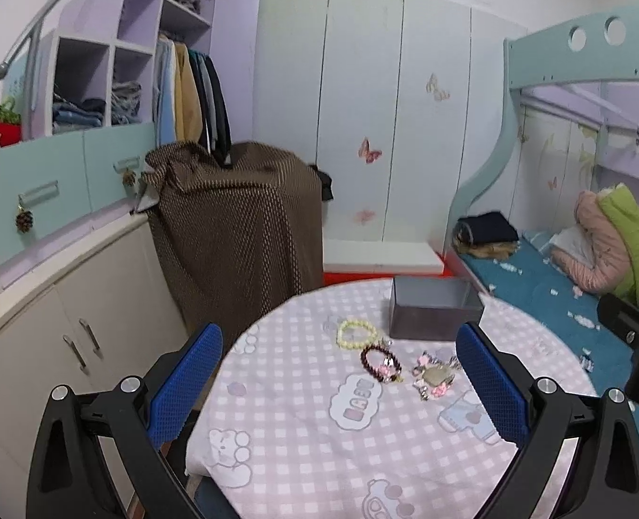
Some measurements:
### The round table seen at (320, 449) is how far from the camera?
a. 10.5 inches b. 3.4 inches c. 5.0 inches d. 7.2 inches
a

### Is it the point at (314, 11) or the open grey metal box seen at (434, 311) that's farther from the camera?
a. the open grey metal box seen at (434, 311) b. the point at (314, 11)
b

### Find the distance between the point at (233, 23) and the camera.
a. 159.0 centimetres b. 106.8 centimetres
b

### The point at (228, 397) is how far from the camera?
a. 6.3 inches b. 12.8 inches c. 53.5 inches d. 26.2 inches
b

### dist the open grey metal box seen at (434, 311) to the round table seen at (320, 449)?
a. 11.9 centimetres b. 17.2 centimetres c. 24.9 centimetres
c

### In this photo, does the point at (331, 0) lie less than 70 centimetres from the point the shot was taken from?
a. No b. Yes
a

